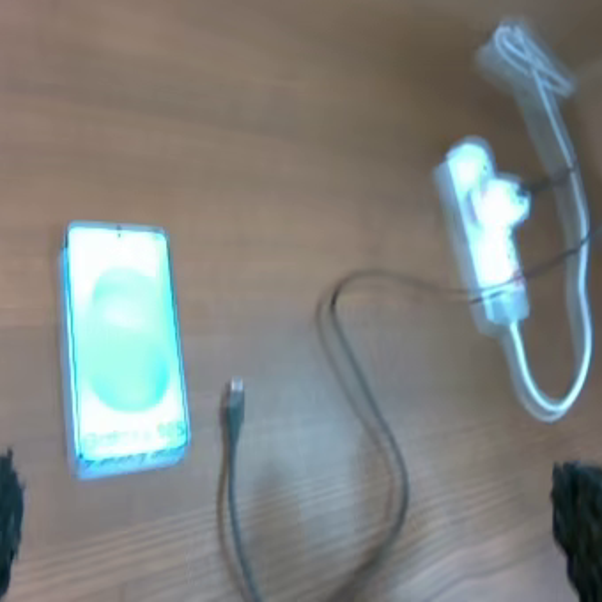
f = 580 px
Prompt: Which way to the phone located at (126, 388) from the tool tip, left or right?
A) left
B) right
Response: A)

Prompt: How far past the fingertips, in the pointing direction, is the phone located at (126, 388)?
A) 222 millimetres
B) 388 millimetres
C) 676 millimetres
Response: A)

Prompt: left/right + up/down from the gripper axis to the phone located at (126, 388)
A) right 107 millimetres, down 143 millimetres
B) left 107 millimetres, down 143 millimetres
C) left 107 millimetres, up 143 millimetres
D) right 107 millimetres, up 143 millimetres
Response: B)

